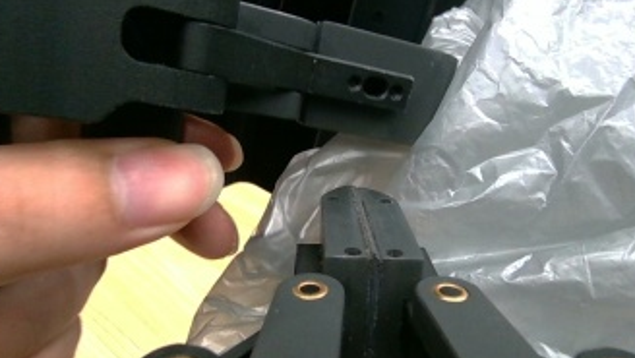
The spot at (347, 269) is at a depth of 10 cm.
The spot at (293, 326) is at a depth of 8 cm.
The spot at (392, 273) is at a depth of 10 cm.
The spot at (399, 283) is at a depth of 10 cm.
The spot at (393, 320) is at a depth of 10 cm.
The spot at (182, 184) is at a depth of 8 cm.
